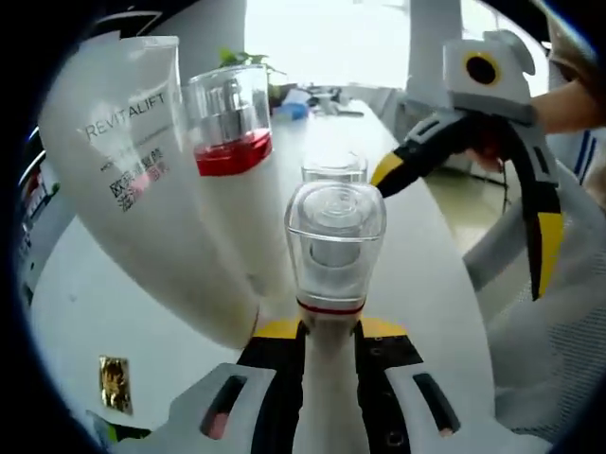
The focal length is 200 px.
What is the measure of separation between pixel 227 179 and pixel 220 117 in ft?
0.09

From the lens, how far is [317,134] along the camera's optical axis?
1.685 feet

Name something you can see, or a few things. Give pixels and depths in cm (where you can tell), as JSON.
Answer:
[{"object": "small clear-capped bottle", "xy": [333, 248]}, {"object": "tall white tube", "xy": [142, 189]}, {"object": "red collar", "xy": [227, 161], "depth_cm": 7.6}]

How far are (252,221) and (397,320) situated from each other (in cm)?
13.5

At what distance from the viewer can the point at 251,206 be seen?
0.09 meters

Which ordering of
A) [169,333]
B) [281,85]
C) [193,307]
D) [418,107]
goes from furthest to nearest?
[418,107] > [281,85] > [169,333] > [193,307]

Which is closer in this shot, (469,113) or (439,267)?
(469,113)

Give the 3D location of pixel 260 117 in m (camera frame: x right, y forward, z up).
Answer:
(-0.030, 0.085, 0.057)

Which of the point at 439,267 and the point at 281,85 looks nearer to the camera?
the point at 439,267

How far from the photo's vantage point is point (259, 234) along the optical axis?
105 mm

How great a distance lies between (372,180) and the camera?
0.15 metres

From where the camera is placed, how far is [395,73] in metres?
1.43

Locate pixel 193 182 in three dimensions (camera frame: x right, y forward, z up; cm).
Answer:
(-4.7, 6.1, 1.9)

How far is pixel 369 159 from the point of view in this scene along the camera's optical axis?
380 mm

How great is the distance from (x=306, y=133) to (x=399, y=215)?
0.41m

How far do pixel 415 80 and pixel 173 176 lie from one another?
2209 mm

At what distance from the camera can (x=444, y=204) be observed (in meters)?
1.53

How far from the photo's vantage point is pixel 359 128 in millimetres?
581
